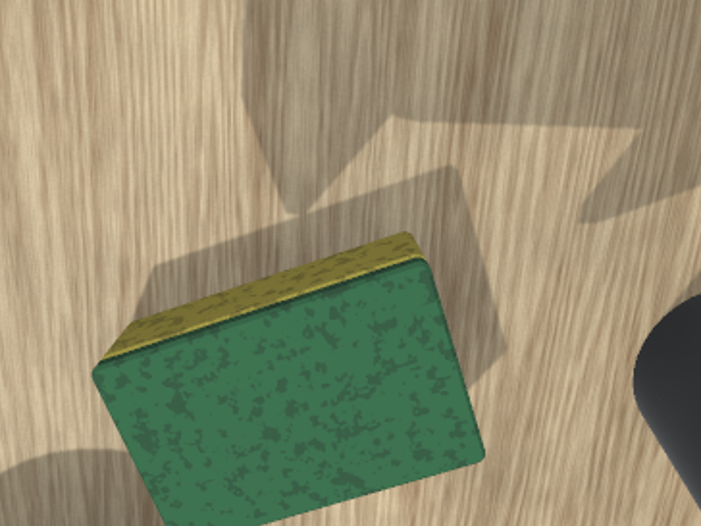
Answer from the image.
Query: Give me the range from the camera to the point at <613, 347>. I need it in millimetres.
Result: 208 mm
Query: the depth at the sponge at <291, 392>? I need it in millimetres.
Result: 168 mm
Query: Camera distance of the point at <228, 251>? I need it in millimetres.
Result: 195 mm
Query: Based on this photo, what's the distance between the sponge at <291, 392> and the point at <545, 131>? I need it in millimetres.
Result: 97 mm
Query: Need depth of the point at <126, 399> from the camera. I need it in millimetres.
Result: 167 mm
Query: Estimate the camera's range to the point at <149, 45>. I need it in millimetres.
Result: 181 mm
